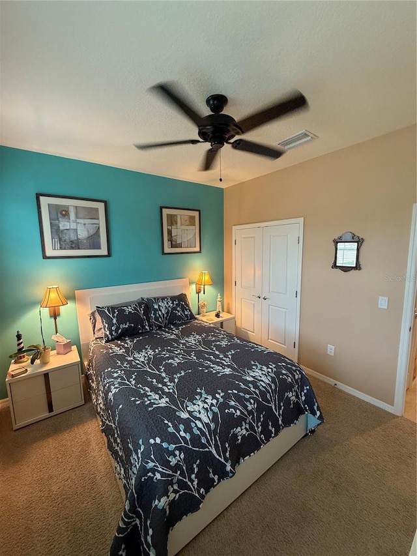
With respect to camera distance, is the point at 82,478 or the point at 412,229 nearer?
the point at 82,478

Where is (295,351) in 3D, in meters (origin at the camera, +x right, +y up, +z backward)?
(1.20, -1.01, -3.22)

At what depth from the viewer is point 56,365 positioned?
7.56 ft

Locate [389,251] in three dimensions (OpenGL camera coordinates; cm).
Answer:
(176, 26, -227)

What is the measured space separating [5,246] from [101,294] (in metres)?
1.06

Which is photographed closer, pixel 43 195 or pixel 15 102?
pixel 15 102

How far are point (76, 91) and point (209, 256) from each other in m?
2.74

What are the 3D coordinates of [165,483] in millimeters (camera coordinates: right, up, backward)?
(-215, -1036, -1175)

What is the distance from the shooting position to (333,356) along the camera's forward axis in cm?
281

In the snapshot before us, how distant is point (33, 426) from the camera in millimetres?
2217

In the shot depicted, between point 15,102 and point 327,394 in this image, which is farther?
point 327,394

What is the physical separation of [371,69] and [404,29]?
250 mm

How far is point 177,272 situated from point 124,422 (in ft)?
7.88

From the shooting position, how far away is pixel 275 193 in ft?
10.7

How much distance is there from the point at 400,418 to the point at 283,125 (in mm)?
2982

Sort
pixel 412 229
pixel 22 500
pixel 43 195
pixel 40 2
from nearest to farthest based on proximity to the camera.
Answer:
pixel 40 2 → pixel 22 500 → pixel 412 229 → pixel 43 195

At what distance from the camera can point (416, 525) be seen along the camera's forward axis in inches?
55.8

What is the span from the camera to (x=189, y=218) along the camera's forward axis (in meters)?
3.70

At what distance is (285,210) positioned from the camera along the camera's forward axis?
317cm

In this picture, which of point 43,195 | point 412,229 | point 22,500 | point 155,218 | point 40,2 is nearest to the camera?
point 40,2

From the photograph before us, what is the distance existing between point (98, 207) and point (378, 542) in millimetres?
3695

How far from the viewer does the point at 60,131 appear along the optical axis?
2.13 meters

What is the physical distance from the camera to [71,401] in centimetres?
243
